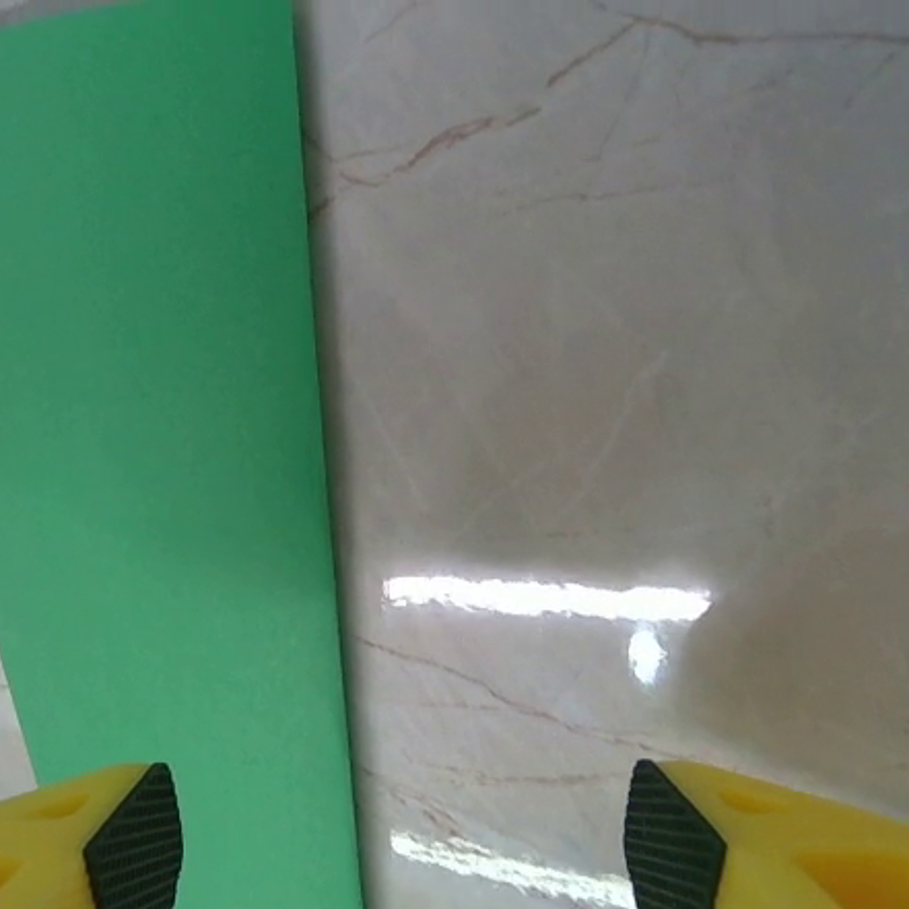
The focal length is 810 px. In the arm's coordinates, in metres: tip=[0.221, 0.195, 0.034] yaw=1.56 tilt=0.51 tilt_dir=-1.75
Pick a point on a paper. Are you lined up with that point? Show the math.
Paper: pixel (110, 413)
Going straight down, the gripper lands at: (491, 684)
Error right in the picture ≈ -0.066 m
Error up in the picture ≈ 0.031 m
Picture right, in the arm's axes = (cos(yaw), sin(yaw)) = (cos(1.56), sin(1.56)) = (0.011, 1.000)
Picture up, in the arm's axes = (-sin(yaw), cos(yaw)) = (-1.000, 0.011)
Move = error right × picture right + error up × picture up = -0.066 × (0.011, 1.000) + 0.031 × (-1.000, 0.011) = (-0.032, -0.066) m
Target = tip + move = (0.221, 0.195) + (-0.032, -0.066) = (0.189, 0.129) m
Length of the move = √((-0.032)² + (-0.066)²) = 0.073 m
Lined up (within 0.02 m)? 0.073 ≥ 0.02, so no
